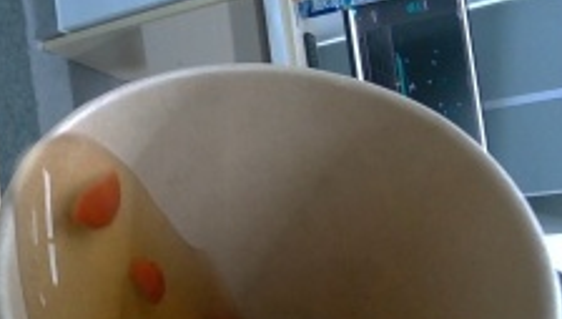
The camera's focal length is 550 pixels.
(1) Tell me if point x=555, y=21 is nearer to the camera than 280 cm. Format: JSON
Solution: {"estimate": true}
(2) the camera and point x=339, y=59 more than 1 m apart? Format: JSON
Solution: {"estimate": true}
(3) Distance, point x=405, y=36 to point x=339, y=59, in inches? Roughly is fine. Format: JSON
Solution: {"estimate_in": 14}
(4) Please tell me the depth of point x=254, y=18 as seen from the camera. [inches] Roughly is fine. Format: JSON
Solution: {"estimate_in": 57}
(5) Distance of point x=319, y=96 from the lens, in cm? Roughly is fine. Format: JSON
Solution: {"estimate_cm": 10}
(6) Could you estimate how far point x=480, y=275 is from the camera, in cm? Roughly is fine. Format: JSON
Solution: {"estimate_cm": 9}
